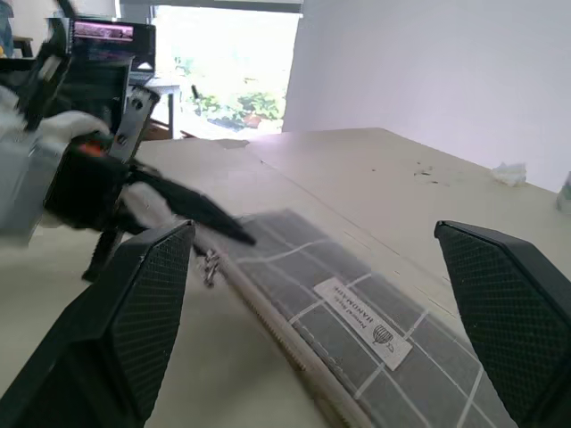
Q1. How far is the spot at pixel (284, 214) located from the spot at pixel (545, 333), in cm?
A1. 29.2 centimeters

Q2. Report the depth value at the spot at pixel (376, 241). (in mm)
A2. 361 millimeters

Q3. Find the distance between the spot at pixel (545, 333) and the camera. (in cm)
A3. 6.1 centimeters

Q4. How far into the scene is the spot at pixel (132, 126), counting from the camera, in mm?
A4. 190 millimeters

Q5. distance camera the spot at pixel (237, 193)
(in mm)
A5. 426 millimeters

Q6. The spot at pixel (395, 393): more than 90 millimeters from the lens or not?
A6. yep

